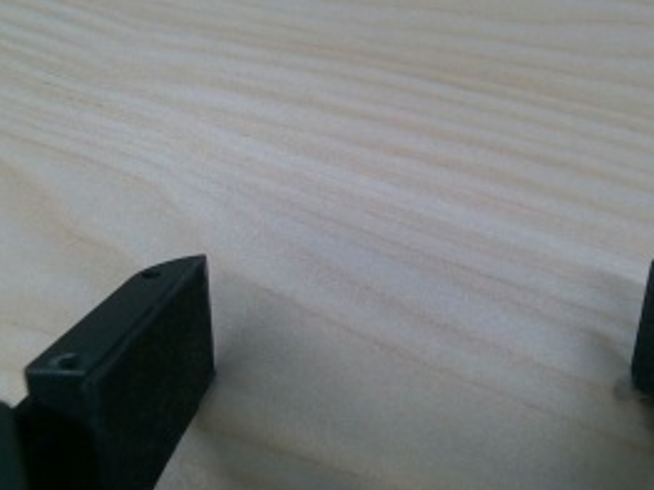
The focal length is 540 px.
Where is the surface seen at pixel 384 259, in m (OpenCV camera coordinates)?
(0.012, 0.003, 0.112)

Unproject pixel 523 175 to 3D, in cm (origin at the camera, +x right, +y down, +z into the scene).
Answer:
(4.5, -1.6, 12.0)

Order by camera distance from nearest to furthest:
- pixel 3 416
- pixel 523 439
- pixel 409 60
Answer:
pixel 3 416 < pixel 523 439 < pixel 409 60

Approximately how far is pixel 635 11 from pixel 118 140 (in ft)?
0.466

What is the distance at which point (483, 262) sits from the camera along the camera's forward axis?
0.110m

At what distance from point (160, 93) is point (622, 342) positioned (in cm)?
12.0

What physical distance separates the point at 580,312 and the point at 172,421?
0.251ft

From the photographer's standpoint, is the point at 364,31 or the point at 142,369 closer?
the point at 142,369

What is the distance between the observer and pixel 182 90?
0.457 feet

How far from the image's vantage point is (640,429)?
0.091 metres

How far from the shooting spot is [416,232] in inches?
4.50

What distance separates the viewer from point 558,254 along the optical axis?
10.9 centimetres

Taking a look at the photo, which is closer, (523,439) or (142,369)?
(142,369)

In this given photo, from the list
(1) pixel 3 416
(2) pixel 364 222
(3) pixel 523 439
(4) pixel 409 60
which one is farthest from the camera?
(4) pixel 409 60

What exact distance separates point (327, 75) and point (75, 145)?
0.206ft

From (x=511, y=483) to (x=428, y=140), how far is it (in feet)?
0.247

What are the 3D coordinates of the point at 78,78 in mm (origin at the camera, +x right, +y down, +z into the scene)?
(-64, -43, 144)

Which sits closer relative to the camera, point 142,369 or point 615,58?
point 142,369

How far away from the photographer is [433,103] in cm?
13.2

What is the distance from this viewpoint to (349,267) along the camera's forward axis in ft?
0.365

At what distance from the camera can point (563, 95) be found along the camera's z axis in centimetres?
13.1

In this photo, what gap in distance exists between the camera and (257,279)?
0.366ft
